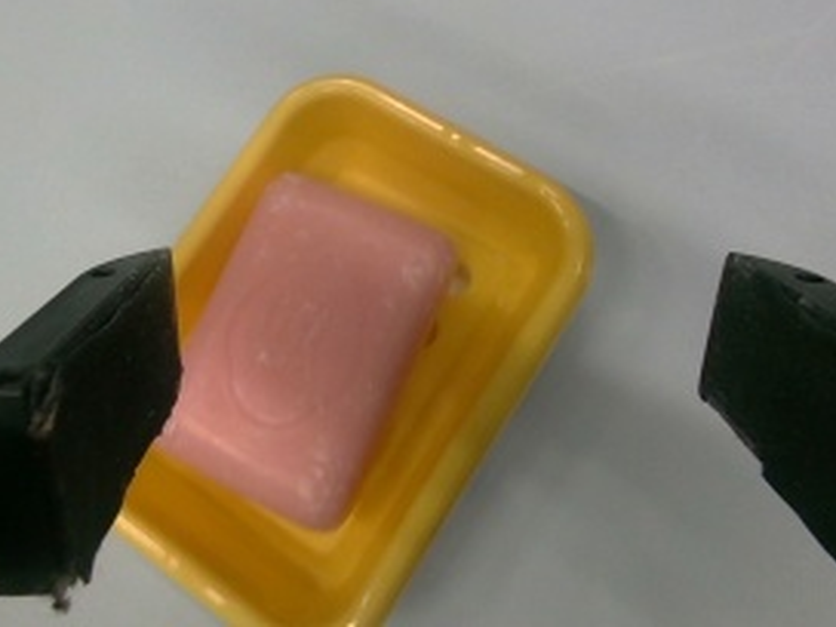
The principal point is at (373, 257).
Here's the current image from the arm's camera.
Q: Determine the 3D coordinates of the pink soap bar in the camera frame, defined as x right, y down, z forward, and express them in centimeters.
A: (-1.0, 0.7, 15.8)
